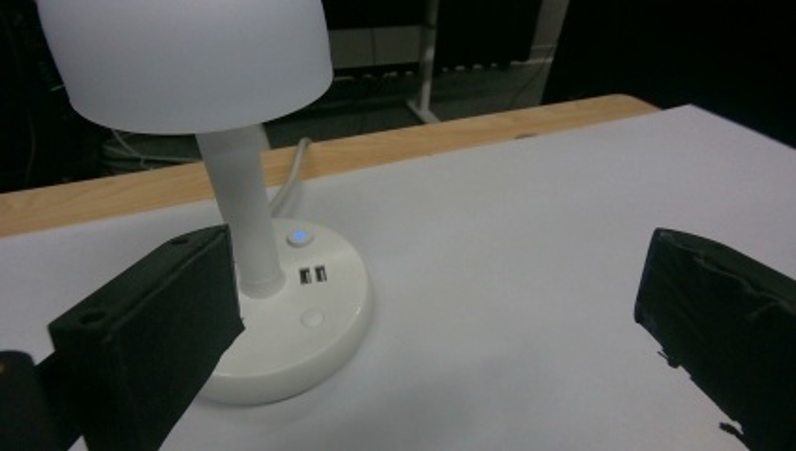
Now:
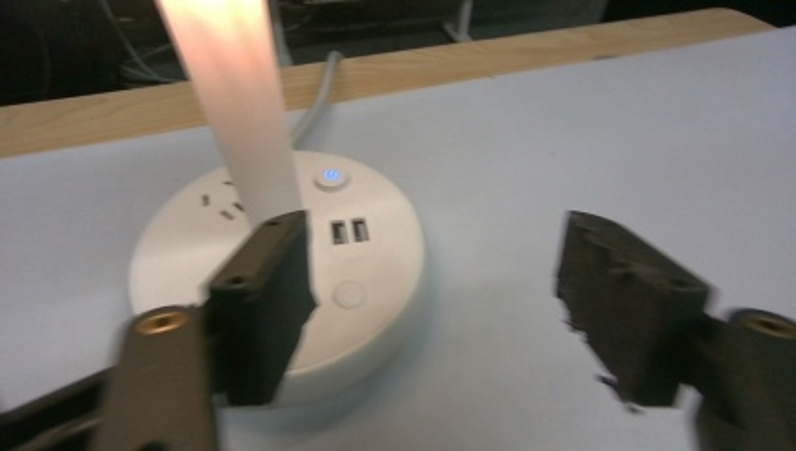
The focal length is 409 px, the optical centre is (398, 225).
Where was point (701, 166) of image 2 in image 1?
[587, 219]
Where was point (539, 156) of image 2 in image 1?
[464, 216]
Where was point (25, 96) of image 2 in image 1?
[9, 176]
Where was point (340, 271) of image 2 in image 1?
[306, 302]
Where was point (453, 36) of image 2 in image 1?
[416, 112]
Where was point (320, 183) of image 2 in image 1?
[291, 241]
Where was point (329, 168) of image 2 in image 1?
[298, 230]
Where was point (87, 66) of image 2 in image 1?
[71, 146]
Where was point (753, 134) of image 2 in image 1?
[628, 194]
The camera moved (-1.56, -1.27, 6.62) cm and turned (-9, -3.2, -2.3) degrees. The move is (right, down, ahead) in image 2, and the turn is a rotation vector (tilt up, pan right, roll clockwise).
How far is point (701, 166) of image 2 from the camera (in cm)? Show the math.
Same point in image 1: (587, 219)
Lens distortion: small
Corrected for the turn = (587, 219) rotated by (9, 3.2, 2.3) degrees = (620, 161)
Parallax in x = 620 − 701 = -81 px
Pixels from centre = 620 − 398 = 222 px
Depth = (focal length × move right − pixels from centre × move ahead) / parallax = (409 × (-1.56) − 222 × 6.62) / (-81) = (-638.04 − 1469.64) / (-81) = -2107.68 / (-81) = 26.0 cm
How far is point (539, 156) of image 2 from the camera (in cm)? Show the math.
Same point in image 1: (464, 216)
Lens distortion: small
Corrected for the turn = (464, 216) rotated by (9, 3.2, 2.3) degrees = (491, 154)
Parallax in x = 491 − 539 = -48 px
Pixels from centre = 491 − 398 = 93 px
Depth = (focal length × move right − pixels from centre × move ahead) / parallax = (409 × (-1.56) − 93 × 6.62) / (-48) = (-638.04 − 615.66) / (-48) = -1253.7 / (-48) = 26.1 cm
